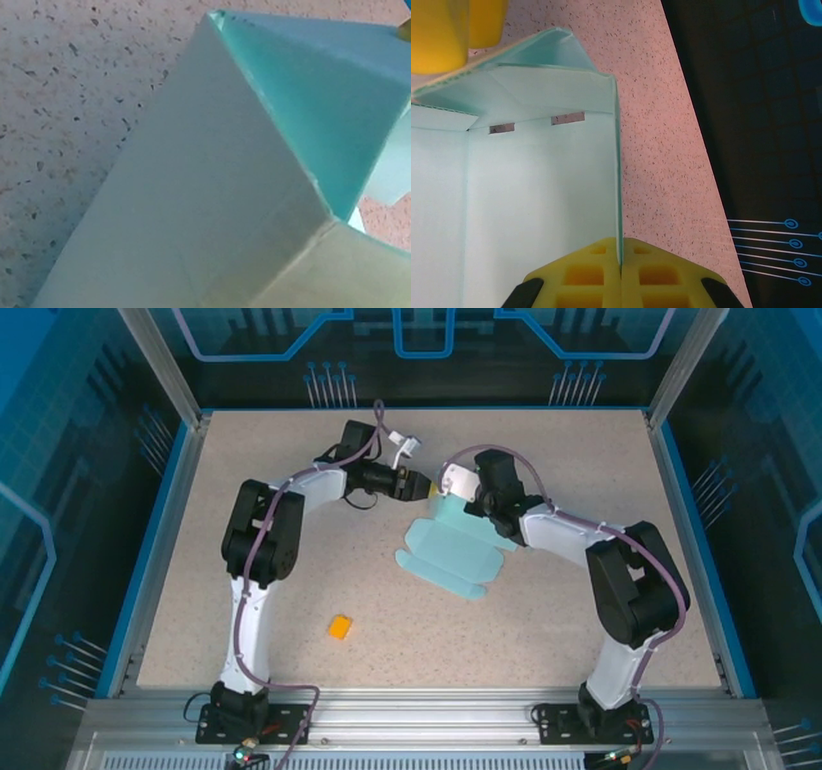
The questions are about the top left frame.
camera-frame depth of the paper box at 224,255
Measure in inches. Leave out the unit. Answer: 3.3
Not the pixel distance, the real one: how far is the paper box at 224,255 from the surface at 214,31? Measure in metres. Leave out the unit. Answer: 0.040
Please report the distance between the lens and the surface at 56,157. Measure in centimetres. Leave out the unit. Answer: 18.1
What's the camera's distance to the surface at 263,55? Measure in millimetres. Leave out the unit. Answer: 92
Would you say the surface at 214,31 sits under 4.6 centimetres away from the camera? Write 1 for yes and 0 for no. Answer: 0
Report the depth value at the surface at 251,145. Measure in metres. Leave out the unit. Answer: 0.084
